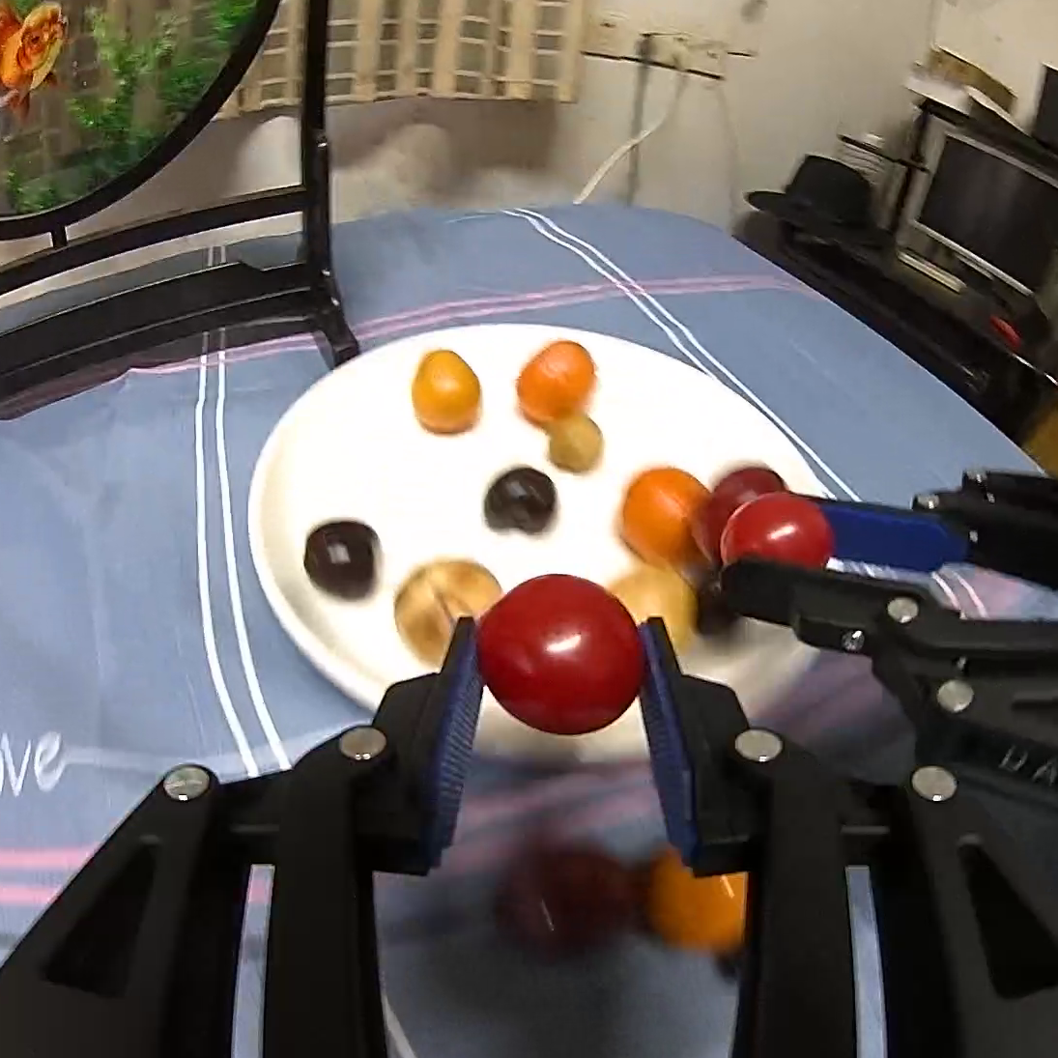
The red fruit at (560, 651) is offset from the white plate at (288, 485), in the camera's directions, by 117 mm right, 28 mm down and 136 mm back.
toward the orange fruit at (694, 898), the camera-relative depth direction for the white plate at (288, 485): closer
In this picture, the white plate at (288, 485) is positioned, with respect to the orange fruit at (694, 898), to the left.
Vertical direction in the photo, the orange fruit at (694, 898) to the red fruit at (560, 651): up.
